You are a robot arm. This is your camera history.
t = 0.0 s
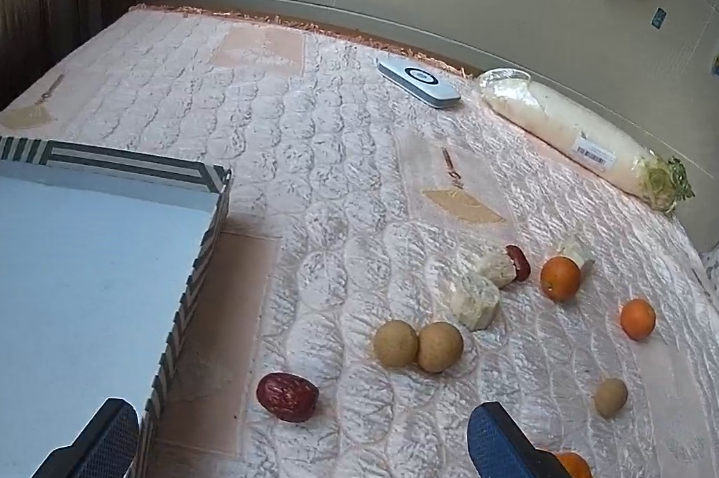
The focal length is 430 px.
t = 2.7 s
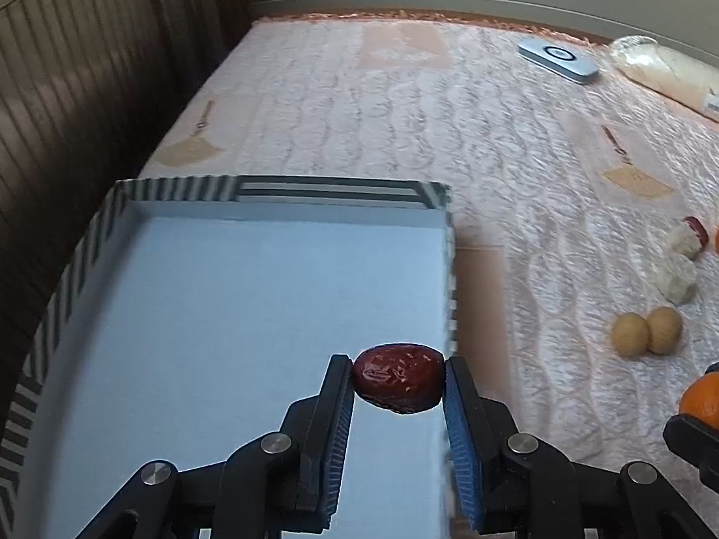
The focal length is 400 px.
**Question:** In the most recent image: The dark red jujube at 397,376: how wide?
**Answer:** 2.6 cm

